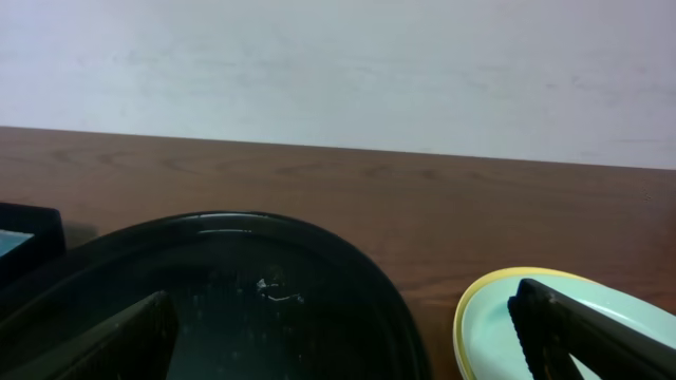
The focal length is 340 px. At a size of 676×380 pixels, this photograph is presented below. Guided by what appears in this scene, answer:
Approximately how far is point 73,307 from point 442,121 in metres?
0.549

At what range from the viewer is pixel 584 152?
60.5 centimetres

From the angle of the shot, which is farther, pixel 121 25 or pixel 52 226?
pixel 121 25

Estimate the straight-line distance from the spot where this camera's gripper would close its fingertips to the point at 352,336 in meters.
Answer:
0.204

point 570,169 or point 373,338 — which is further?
point 570,169

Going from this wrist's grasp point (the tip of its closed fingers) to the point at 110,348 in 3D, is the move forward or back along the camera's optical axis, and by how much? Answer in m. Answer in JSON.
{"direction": "back", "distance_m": 0.025}

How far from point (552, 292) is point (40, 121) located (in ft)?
2.841

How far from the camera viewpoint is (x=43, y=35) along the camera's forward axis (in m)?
0.585

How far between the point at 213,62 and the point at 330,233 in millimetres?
377

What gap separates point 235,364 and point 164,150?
452mm

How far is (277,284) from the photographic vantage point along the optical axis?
325mm

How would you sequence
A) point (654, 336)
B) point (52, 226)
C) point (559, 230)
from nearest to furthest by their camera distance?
point (654, 336) → point (52, 226) → point (559, 230)

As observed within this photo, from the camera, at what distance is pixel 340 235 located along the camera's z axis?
15.77 inches

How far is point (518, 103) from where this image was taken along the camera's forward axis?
56.8 cm

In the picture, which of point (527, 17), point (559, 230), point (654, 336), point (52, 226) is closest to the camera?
point (654, 336)

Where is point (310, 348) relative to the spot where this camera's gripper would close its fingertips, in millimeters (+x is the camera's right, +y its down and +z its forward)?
(-19, 91, 173)

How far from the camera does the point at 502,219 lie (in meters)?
0.444

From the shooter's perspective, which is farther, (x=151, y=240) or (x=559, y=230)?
(x=559, y=230)

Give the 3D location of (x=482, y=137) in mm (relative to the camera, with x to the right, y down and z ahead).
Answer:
(258, -89, 598)

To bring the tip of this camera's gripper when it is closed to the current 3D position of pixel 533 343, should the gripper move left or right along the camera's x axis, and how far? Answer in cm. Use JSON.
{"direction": "right", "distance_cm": 5.1}

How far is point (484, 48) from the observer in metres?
0.531

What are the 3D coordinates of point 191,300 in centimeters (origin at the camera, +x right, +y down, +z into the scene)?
(-12.8, 10.0, 30.5)

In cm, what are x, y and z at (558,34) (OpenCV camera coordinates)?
(34.3, -23.7, 52.1)

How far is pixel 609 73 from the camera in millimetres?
543

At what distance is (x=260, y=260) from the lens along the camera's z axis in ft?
1.153

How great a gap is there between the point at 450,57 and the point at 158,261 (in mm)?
496

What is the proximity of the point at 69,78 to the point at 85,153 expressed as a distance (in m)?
0.159
